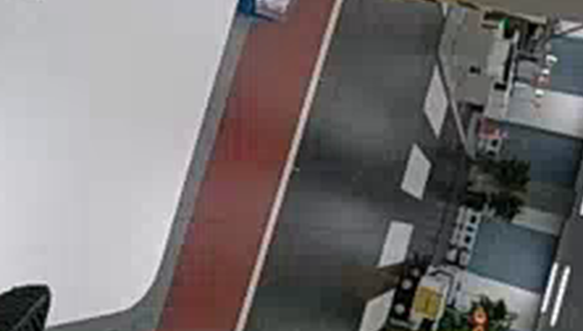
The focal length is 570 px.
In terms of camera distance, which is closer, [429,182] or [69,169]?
[69,169]

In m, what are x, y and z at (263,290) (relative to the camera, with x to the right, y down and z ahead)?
(-0.157, 0.693, 3.219)

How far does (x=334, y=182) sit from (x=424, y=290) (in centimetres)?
480.5

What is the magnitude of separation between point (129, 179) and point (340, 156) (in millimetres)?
3532

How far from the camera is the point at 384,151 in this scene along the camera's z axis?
5199 millimetres

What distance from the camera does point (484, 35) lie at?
6739mm

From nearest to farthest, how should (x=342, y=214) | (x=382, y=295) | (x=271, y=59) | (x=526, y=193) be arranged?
(x=271, y=59)
(x=342, y=214)
(x=382, y=295)
(x=526, y=193)

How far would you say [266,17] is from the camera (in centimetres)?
214.2

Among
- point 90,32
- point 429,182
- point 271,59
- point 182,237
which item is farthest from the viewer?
point 429,182

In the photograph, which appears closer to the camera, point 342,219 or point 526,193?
point 342,219

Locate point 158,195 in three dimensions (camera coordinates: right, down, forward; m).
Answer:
(-0.113, 0.025, 0.483)

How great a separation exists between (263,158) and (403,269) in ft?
19.701

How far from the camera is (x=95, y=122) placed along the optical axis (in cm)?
38.7

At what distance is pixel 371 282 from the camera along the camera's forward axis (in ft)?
20.379

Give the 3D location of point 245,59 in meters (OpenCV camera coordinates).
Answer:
(-0.187, -0.432, 2.288)

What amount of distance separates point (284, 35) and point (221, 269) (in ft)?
3.646

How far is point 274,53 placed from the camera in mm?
2528

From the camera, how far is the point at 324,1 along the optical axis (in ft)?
9.577

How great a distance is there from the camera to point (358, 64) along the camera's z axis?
378.8 cm

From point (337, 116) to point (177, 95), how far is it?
3203 millimetres

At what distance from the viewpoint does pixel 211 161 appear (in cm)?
225.6

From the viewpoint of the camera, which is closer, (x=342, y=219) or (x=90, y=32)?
(x=90, y=32)

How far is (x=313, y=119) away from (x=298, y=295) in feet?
4.192
